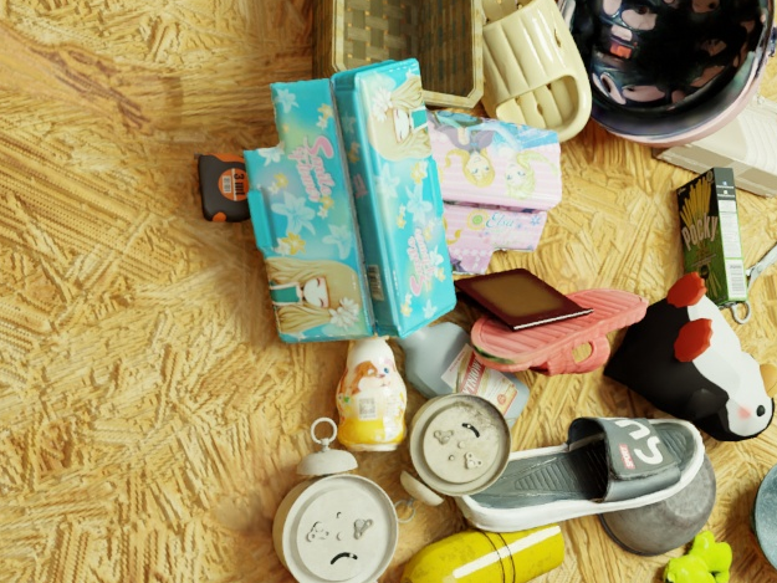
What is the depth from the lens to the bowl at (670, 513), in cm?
119.5
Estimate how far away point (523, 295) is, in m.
1.09
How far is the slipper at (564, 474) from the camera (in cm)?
110.1
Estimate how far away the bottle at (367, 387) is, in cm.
102.9
